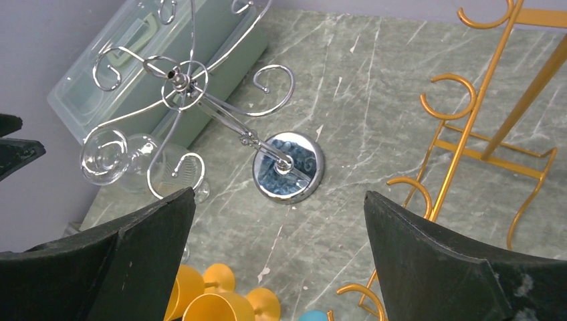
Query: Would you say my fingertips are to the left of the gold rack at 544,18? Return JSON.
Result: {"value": true}
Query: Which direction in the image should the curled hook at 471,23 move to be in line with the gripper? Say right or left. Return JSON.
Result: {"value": "left"}
